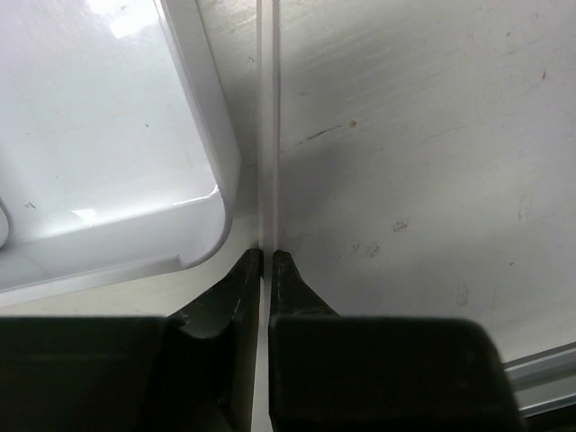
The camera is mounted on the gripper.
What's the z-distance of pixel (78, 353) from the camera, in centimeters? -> Depth: 3.3 cm.
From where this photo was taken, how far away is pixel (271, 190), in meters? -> Roughly 0.136 m.
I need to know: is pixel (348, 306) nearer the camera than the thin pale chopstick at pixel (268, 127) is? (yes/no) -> No.
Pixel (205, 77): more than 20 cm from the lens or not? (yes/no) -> No.
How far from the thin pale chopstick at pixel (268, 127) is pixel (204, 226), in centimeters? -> It's about 4.2 cm.
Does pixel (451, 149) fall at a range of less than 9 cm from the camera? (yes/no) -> No.
